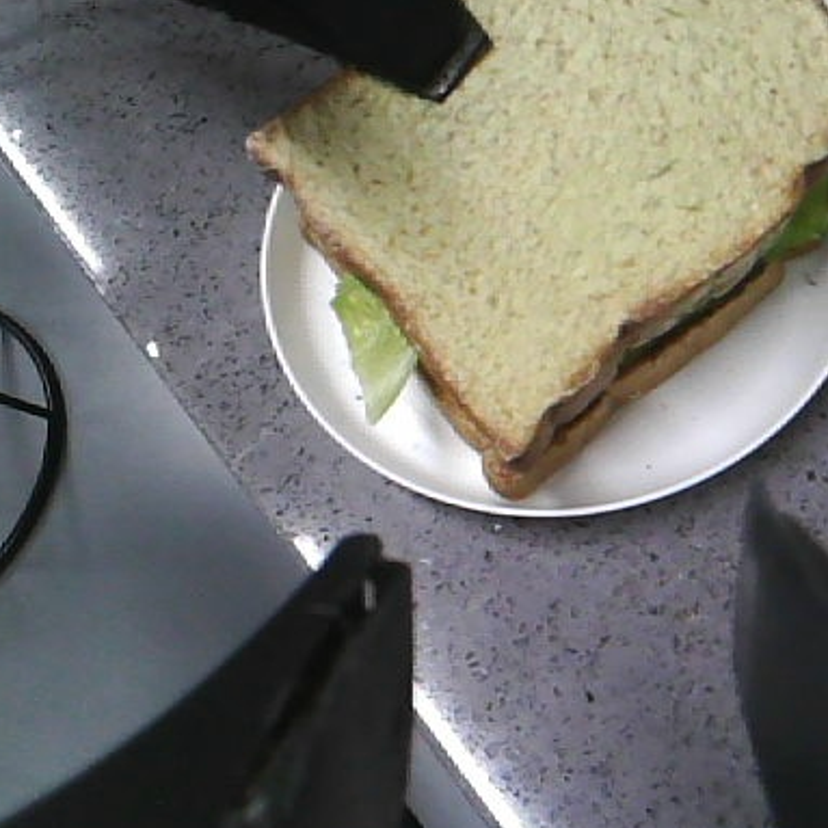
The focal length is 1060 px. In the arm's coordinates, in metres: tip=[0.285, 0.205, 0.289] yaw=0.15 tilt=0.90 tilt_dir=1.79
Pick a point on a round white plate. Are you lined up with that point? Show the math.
Round white plate: at (742, 390)
Spot straight below the gripper: (643, 800)
Offset right in the picture ≈ 0.035 m
Offset up in the picture ≈ 0.104 m
Picture right, in the arm's axes = (cos(yaw), sin(yaw)) = (cos(0.15), sin(0.15)) = (0.989, 0.149)
Picture up, in the arm's axes = (-sin(yaw), cos(yaw)) = (-0.149, 0.989)
Move = offset right × picture right + offset up × picture up = 0.035 × (0.989, 0.149) + 0.104 × (-0.149, 0.989) = (0.019, 0.108) m
Goal = tip + move = (0.285, 0.205) + (0.019, 0.108) = (0.304, 0.313) m
Length of the move = √(0.019² + 0.108²) = 0.110 m
Lined up (within 0.02 m)? 0.110 ≥ 0.02, so no
